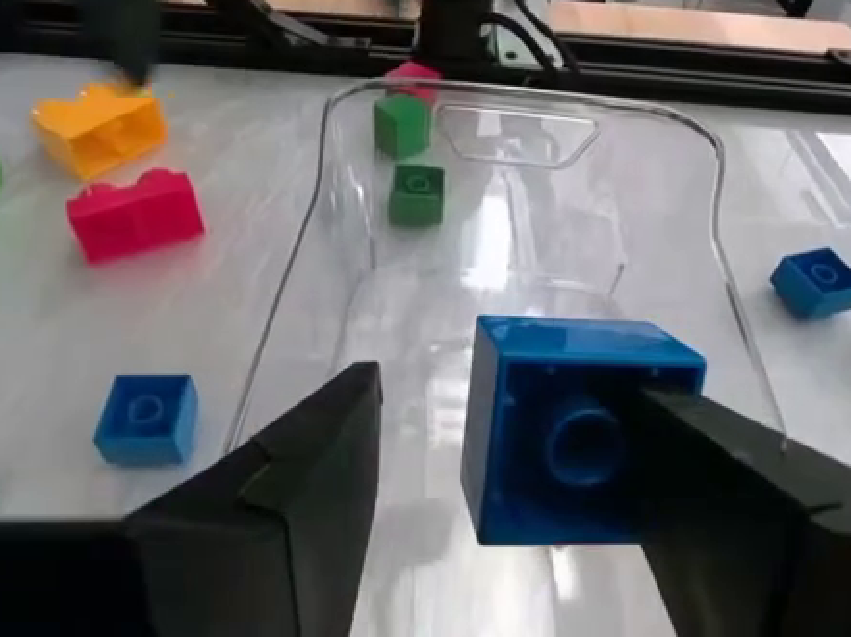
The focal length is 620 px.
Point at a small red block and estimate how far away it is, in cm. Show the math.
Position in the image: (141, 216)
Edge pixels: (73, 229), (194, 199)
Apparent size = √((194 − 73)² + (229 − 199)²) = 125 px
Actual size ≈ 6.3 cm
Depth = focal length × actual size / apparent size = 620 × 6.3 / 125 = 31.2 cm
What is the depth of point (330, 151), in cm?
42.9
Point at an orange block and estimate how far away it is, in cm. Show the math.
Position in the image: (103, 127)
Edge pixels: (45, 146), (158, 109)
Apparent size = √((158 − 45)² + (146 − 109)²) = 119 px
Actual size ≈ 7.3 cm
Depth = focal length × actual size / apparent size = 620 × 7.3 / 119 = 38.0 cm
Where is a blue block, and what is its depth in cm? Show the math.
Position in the image: (559, 368)
Edge pixels: (578, 544), (588, 321)
Apparent size = √((588 − 578)² + (544 − 321)²) = 223 px
Actual size ≈ 3.5 cm
Depth = focal length × actual size / apparent size = 620 × 3.5 / 223 = 9.7 cm
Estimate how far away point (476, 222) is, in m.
0.38
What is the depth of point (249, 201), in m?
0.39
